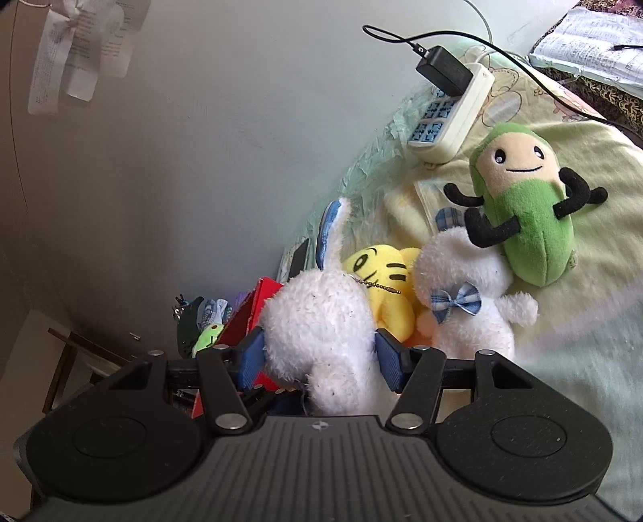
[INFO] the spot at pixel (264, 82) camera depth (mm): 558
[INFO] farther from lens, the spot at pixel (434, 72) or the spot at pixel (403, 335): spot at pixel (434, 72)
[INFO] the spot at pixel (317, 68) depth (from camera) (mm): 529
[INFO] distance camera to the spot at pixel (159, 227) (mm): 921
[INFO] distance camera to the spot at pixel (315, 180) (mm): 744
